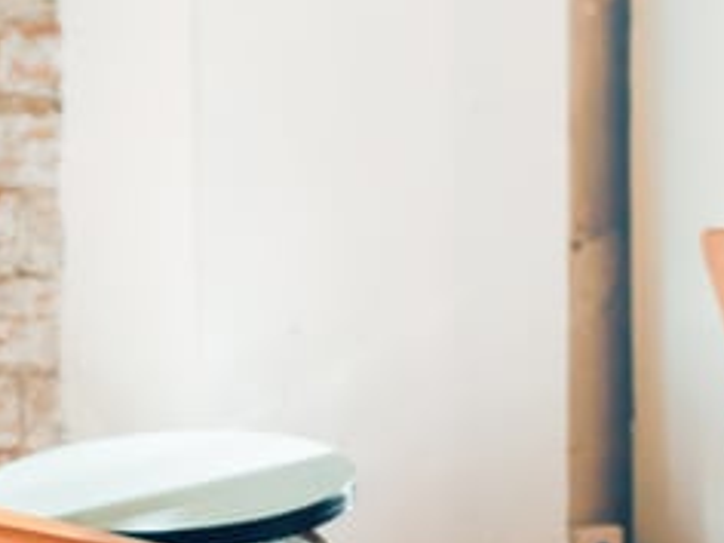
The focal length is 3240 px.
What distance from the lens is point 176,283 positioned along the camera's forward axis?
3010mm

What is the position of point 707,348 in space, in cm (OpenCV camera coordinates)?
(35, 8, 332)

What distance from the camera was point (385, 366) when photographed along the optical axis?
3.16 m

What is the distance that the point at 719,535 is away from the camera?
3340mm

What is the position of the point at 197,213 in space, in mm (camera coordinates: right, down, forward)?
(-153, -54, 3006)

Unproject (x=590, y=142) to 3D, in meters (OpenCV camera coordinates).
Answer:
(0.24, -0.13, 3.39)

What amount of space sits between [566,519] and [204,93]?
637 mm

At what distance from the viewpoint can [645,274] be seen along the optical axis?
3.38 meters

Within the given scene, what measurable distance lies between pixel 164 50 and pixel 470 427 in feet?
1.72

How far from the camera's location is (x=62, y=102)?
9.64 feet

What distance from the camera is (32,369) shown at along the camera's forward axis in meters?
2.94

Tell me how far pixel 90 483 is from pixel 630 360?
980 millimetres

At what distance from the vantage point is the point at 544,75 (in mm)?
3232

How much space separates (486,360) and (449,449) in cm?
10

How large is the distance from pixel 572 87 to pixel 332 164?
0.37m

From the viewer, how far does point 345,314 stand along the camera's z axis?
10.3 ft

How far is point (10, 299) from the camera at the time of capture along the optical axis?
9.60 feet

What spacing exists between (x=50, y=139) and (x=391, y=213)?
1.24 feet
